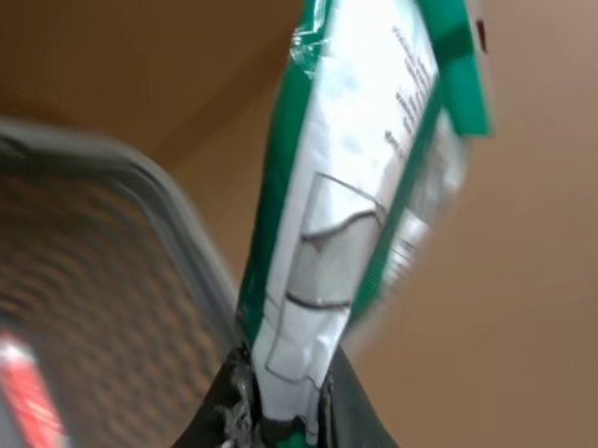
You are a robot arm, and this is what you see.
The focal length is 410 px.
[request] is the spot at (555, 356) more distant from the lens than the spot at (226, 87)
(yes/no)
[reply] No.
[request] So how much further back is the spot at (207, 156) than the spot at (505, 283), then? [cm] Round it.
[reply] 12 cm.
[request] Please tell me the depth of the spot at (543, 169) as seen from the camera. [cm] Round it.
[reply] 49 cm.
